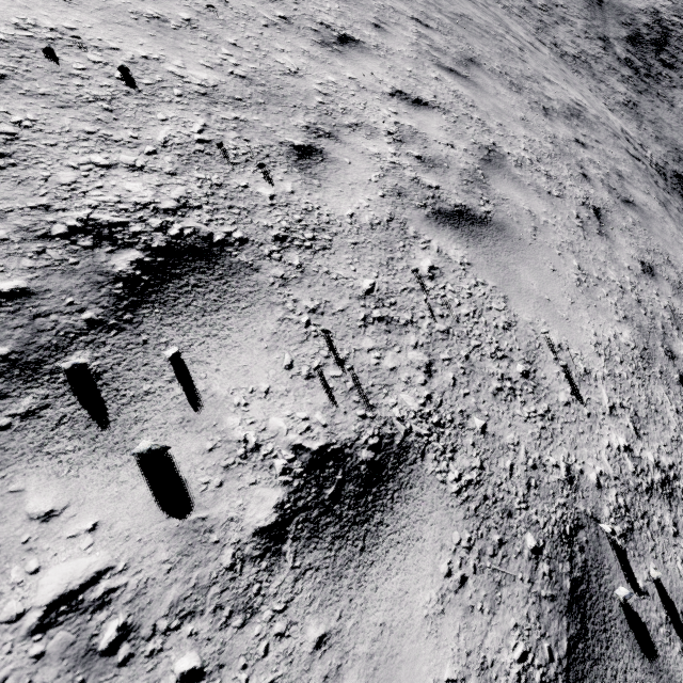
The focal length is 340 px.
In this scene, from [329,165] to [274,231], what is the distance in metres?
0.90

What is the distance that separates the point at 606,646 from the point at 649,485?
118 cm

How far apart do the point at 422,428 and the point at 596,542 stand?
3.47 feet

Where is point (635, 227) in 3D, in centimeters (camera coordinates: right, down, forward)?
(491, -190, 570)

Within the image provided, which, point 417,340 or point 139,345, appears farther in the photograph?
point 417,340

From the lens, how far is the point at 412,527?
123cm

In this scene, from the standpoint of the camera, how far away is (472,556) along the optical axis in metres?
1.29

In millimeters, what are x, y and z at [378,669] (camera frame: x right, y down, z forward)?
(104, 931, 969)

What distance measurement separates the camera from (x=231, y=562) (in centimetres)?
94

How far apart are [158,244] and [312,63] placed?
286cm

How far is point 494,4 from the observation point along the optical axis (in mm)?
19141

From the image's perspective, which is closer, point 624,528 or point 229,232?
point 229,232

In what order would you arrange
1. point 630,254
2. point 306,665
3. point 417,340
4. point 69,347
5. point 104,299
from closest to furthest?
point 306,665, point 69,347, point 104,299, point 417,340, point 630,254

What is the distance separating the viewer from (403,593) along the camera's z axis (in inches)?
43.5

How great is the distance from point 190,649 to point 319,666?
34 cm

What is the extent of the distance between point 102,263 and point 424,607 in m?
1.59

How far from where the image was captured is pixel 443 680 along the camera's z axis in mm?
1031

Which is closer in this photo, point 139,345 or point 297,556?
point 297,556

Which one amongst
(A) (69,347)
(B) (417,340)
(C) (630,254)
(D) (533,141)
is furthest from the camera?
(D) (533,141)

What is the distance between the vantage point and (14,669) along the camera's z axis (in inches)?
27.1

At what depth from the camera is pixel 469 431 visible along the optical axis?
161 centimetres

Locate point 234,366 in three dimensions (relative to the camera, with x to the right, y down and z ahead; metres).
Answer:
(-0.39, 0.09, 1.23)

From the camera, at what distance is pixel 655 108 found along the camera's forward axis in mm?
32031
